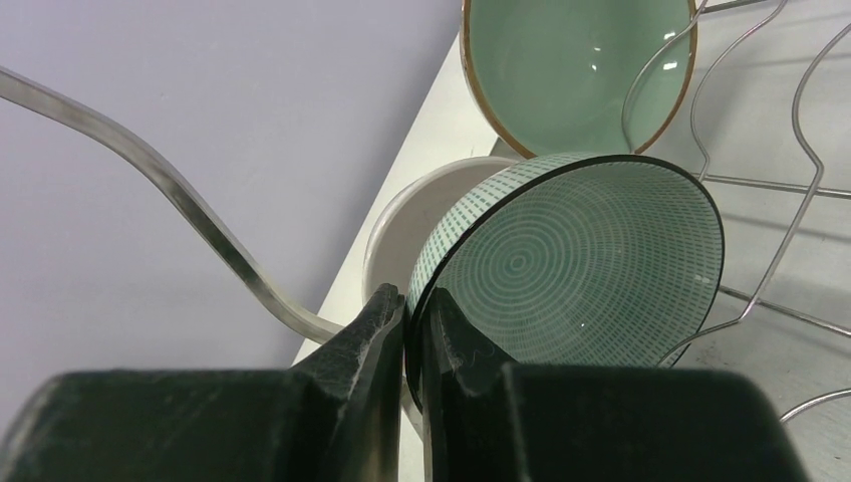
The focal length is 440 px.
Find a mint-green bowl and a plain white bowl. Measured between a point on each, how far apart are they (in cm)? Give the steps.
Mint-green bowl: pixel (557, 54), depth ≈ 21.4 cm
Plain white bowl: pixel (423, 201), depth ≈ 18.0 cm
Difference in the image plane ≈ 10.0 cm
Depth difference = 21.4 - 18.0 = 3.4 cm
Distance = √(difference in the image plane² + depth difference²) = √(10.0² + 3.4²) = 10.6 cm
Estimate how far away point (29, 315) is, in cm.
53.1
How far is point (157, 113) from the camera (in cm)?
52.0
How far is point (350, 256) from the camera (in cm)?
61.0
